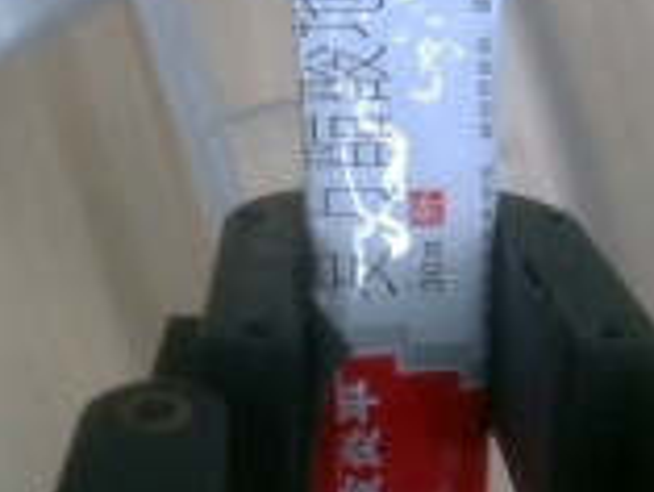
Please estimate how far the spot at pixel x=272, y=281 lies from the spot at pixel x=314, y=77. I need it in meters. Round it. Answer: It's about 0.02 m.
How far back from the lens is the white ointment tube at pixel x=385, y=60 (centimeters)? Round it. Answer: 8 cm, roughly.
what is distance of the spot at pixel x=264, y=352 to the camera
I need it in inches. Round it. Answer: 3 in or so.
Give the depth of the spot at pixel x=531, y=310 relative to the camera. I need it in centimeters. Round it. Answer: It's about 8 cm away.
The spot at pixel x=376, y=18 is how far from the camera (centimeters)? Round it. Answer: The depth is 8 cm.
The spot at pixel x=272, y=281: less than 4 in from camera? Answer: yes
